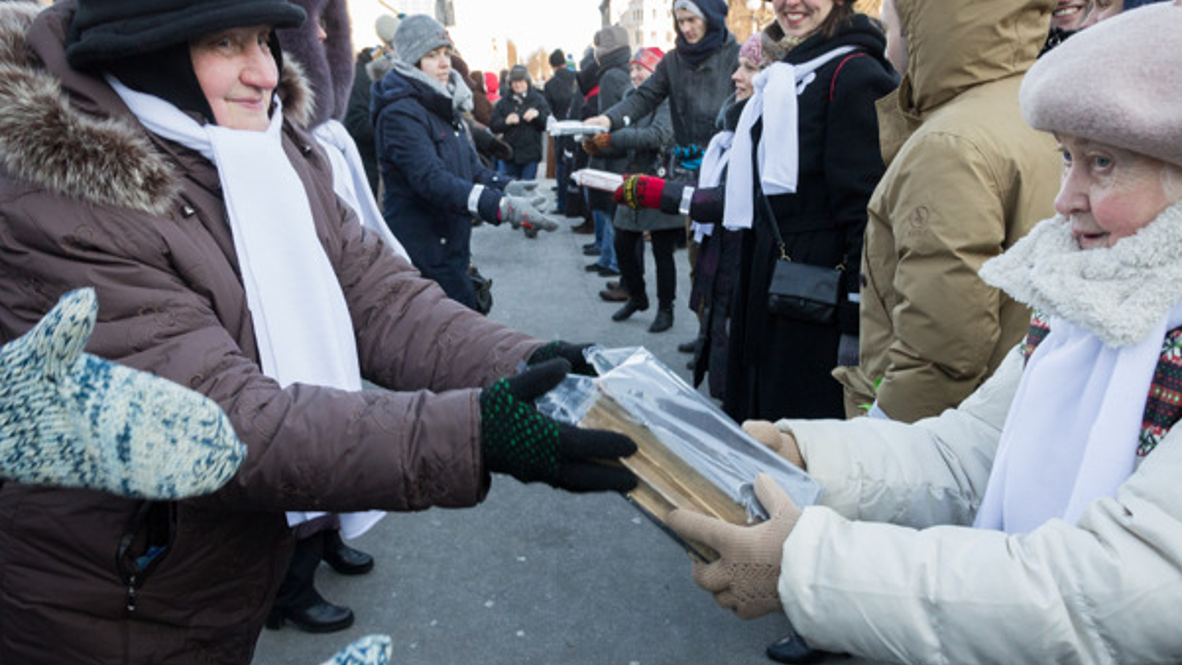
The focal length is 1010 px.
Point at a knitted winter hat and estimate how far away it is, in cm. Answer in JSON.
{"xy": [1175, 87], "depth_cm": 84.8}
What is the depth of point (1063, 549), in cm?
84.8
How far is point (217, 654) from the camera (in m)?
1.234
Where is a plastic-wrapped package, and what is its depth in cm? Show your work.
Pixel: (675, 441)
Edge pixels: (571, 376), (805, 506)
Apparent size = √((805 - 571)² + (506 - 376)²) = 268 px
Actual size ≈ 28.5 cm
Distance = focal length · actual size / apparent size = 1010 · 28.5 / 268 = 107.4 cm
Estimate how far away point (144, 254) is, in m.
1.077
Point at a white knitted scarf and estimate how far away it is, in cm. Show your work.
Pixel: (272, 254)
Edge pixels: (111, 77), (378, 518)
Apparent size = √((378 - 111)² + (518 - 77)²) = 516 px
Actual size ≈ 62.9 cm
Distance = focal length · actual size / apparent size = 1010 · 62.9 / 516 = 123.1 cm
